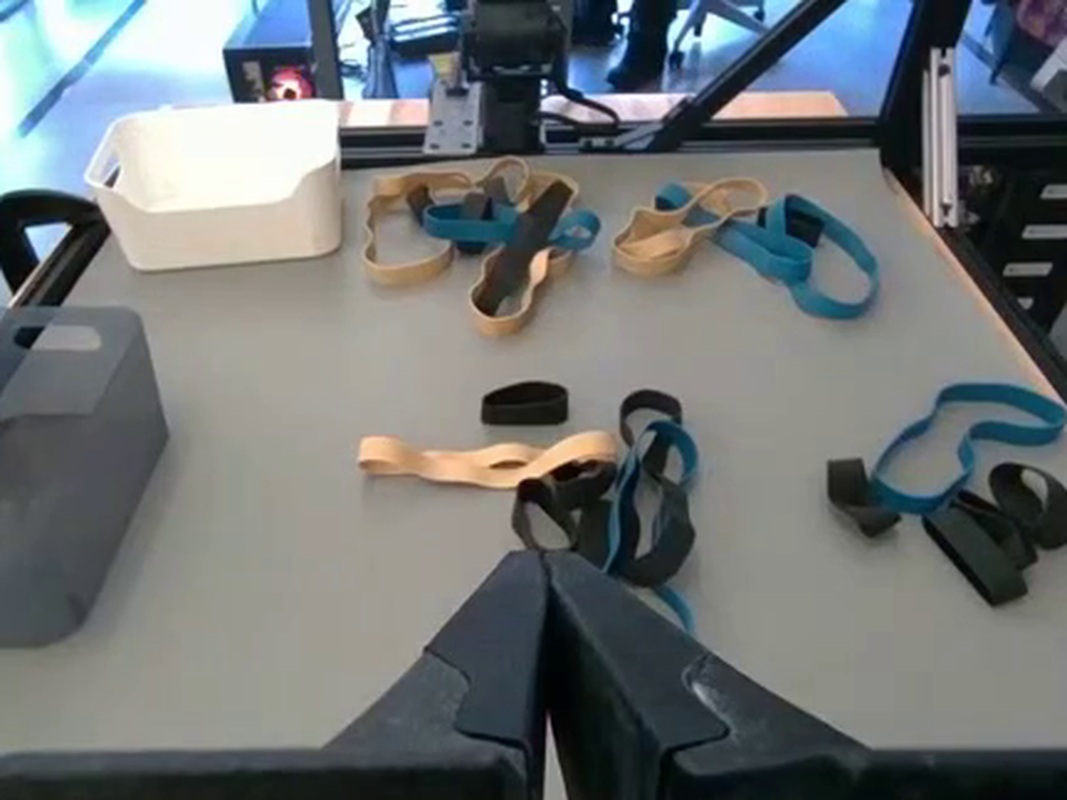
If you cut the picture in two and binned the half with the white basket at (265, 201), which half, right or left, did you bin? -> Left
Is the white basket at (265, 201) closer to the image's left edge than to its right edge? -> Yes
